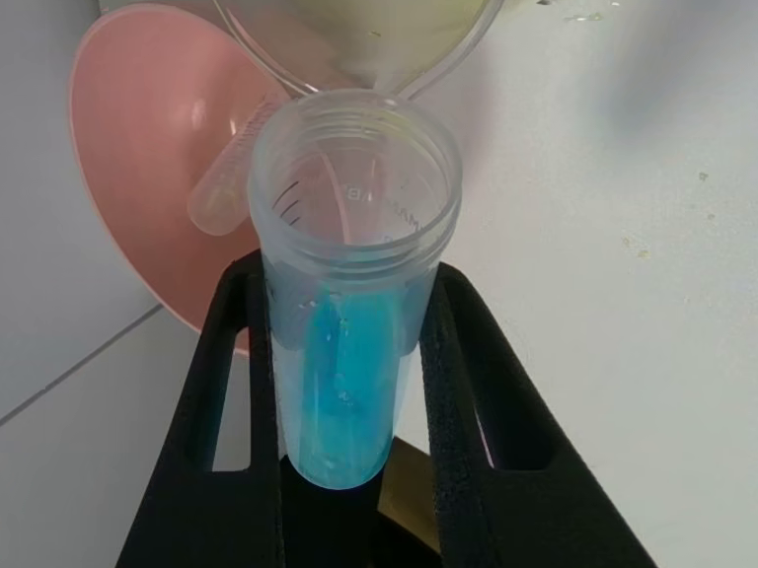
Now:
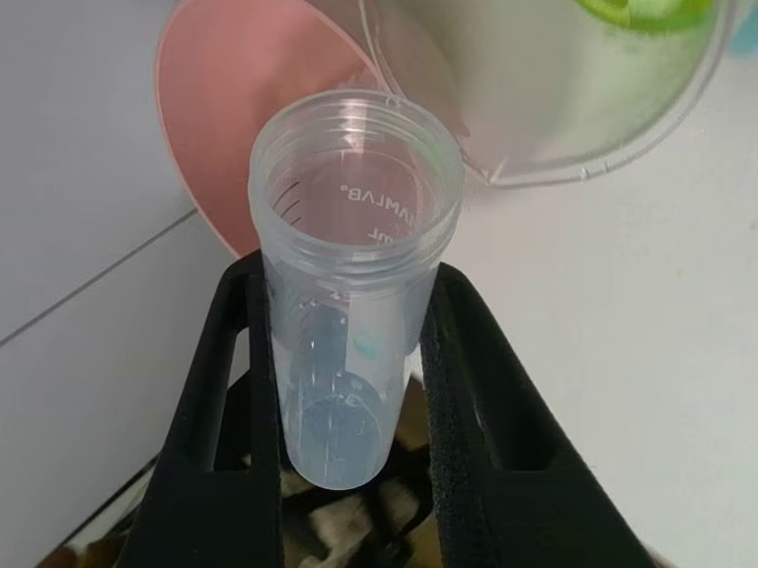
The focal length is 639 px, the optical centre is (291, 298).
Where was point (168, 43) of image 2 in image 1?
[83, 112]
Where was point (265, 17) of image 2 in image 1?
[178, 77]
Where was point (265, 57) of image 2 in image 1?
[189, 121]
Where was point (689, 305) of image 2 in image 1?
[665, 296]
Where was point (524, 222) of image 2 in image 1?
[474, 243]
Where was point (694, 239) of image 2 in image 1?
[648, 218]
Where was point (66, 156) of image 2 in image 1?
[12, 253]
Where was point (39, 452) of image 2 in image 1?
out of view
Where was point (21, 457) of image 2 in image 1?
out of view
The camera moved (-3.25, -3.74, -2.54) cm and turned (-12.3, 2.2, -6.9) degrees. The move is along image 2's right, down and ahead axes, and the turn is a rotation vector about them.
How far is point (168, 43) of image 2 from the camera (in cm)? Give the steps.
In image 1: (83, 112)
Lens distortion: small
Without the rotation = (83, 112) rotated by (12.3, -2.2, 6.9) degrees = (69, -82)
Parallax in y = -82 − 43 = -125 px
Pixels from centre = -82 − 298 = -380 px
Depth = (focal length × move down − pixels from centre × move ahead) / parallax = (639 × (-3.74) − (-380) × (-2.54)) / (-125) = (-2389.86 − 965.2) / (-125) = -3355.06 / (-125) = 26.8 cm
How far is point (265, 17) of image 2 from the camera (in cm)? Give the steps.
In image 1: (178, 77)
Lens distortion: small
Without the rotation = (178, 77) rotated by (12.3, -2.2, 6.9) degrees = (178, -110)
Parallax in y = -110 − 17 = -127 px
Pixels from centre = -110 − 298 = -408 px
Depth = (focal length × move down − pixels from centre × move ahead) / parallax = (639 × (-3.74) − (-408) × (-2.54)) / (-127) = (-2389.86 − 1036.32) / (-127) = -3426.18 / (-127) = 27.0 cm
